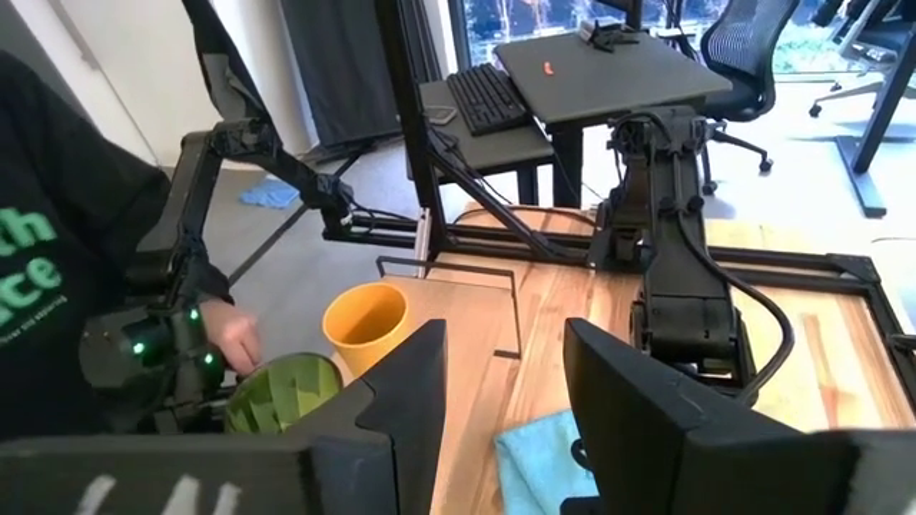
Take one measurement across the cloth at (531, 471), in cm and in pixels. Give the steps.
Real size ≈ 9.3 cm
Edges: (501, 482), (572, 458)
Size in the image = √((572 − 501)² + (482 − 458)²) = 75 px
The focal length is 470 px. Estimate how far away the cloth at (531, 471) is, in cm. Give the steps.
Depth = focal length × real size ÷ size in the image = 470 × 9.3 ÷ 75 = 58.3 cm
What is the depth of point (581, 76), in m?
1.239
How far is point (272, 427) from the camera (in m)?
0.376
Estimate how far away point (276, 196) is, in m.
3.144
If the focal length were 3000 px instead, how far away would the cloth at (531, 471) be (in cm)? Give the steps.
Depth = focal length × real size ÷ size in the image = 3000 × 9.3 ÷ 75 = 372.0 cm
